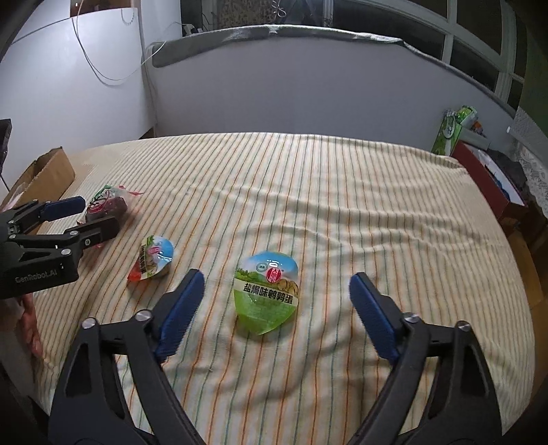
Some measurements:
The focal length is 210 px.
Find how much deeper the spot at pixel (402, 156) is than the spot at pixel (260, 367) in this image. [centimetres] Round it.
My estimate is 14 centimeters.
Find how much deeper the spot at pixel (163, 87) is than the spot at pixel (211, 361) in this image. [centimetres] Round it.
My estimate is 48 centimeters.
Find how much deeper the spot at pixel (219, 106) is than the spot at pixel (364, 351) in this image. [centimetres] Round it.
My estimate is 54 centimeters.
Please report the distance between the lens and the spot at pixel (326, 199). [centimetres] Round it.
Estimated at 19 centimeters.
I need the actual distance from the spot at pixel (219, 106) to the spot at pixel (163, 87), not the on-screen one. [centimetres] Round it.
The distance is about 24 centimeters.
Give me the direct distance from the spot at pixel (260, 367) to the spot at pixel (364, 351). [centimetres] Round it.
Close to 6 centimeters.
